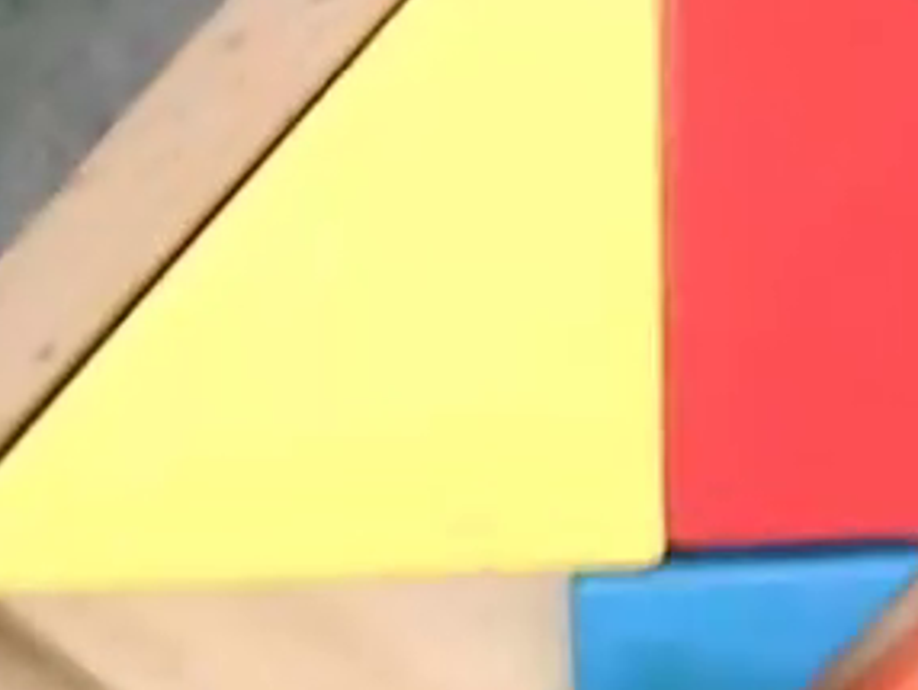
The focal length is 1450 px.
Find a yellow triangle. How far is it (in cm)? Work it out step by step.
Location: (389, 373)
Opposite edges: (263, 162), (662, 515)
Size in pixels = sqrt((662 - 263)^2 + (515 - 162)^2) = 533 px
Actual size: about 4.7 cm
Distance = focal length * actual size / size in pixels = 1450 * 4.7 / 533 = 12.8 cm
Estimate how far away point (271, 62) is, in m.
0.123
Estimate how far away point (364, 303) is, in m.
0.129
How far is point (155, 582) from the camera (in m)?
0.135
